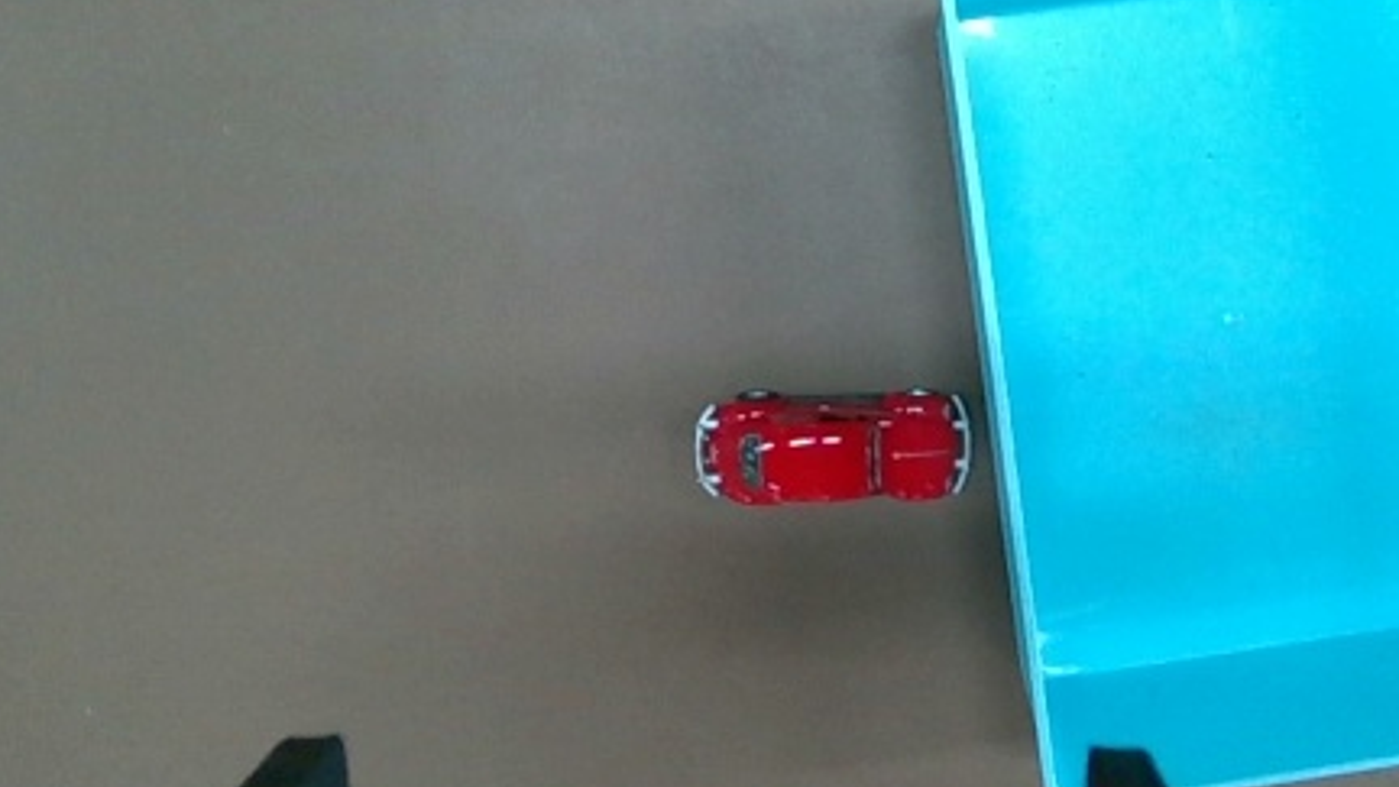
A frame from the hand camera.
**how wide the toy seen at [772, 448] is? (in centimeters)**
4.4

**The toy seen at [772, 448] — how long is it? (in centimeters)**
11.3

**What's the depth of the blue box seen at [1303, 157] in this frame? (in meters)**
0.537

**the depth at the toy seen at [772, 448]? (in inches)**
20.2

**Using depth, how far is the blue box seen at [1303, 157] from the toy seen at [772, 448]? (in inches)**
10.2

